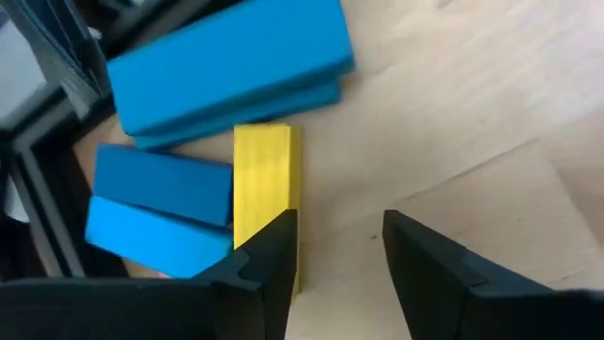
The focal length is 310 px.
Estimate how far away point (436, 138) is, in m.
0.113
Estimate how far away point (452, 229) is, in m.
0.113
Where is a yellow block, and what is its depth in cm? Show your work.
Position in the image: (267, 165)
Opposite edges: (234, 186), (300, 186)
Size in the image = 300 - 234 = 66 px
True size ≈ 2.6 cm
Depth = focal length × true size / size in the image = 310 × 2.6 / 66 = 12.2 cm
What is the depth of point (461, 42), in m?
0.108
